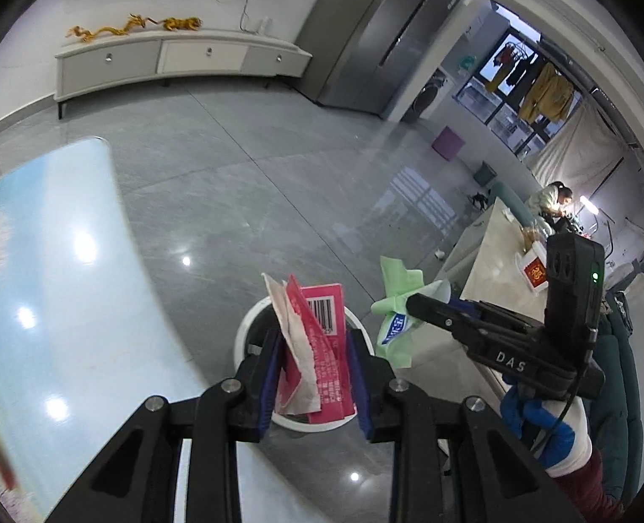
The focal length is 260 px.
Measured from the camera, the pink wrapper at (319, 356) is 11.2 cm away.
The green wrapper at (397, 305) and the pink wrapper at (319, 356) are 10.1 cm apart.
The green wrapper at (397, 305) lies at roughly 19.2 cm from the camera.
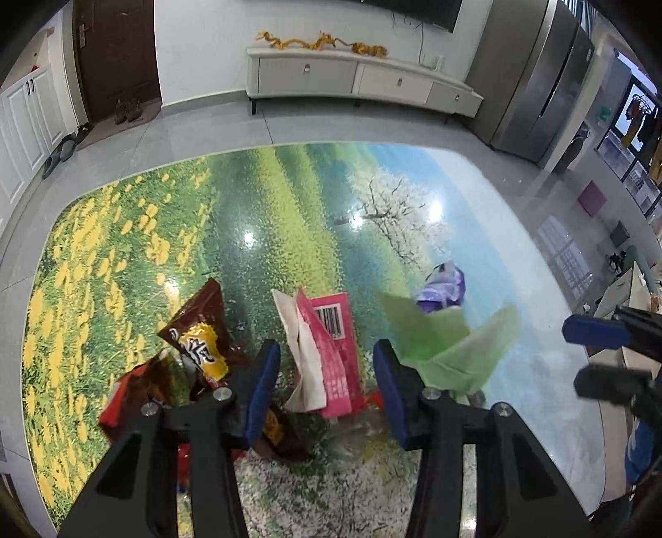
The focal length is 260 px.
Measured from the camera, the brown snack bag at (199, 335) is 11.0 cm away.
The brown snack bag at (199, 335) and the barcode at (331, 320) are 7.0 cm apart.
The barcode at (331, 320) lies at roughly 13.7 cm from the camera.
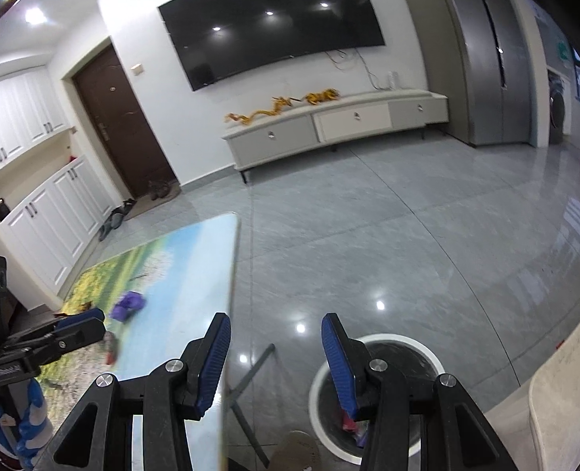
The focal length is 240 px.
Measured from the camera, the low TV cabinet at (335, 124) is 164.9 cm away.
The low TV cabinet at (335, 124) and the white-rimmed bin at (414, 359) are 164.5 cm apart.
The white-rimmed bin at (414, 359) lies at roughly 38.3 cm from the camera.
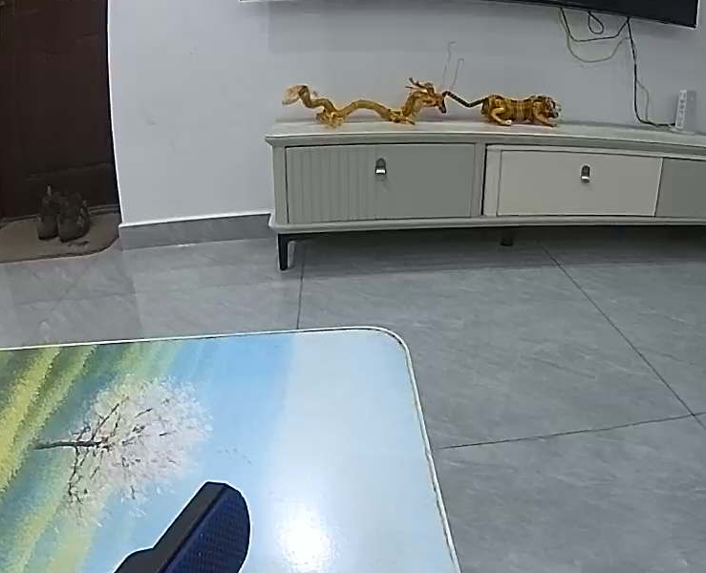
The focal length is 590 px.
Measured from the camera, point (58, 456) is 33.6 cm away.
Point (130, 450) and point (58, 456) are 5.3 cm apart.
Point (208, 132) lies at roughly 194.4 cm from the camera.
